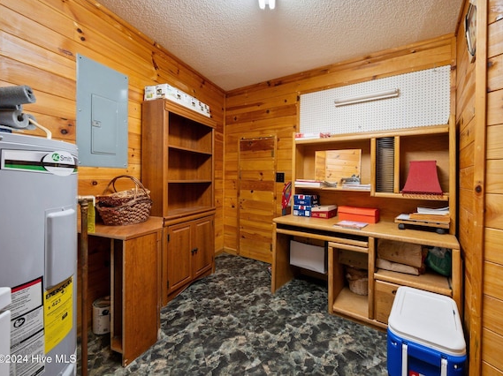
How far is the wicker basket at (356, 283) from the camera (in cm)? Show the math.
Edges: (356, 268), (356, 294)
Real size ≈ 25.0 cm
Apparent size = 294 − 268 = 26 px
Focal length ≈ 220 px
Depth = focal length × real size ÷ apparent size = 220 × 25.0 ÷ 26 = 211.5 cm
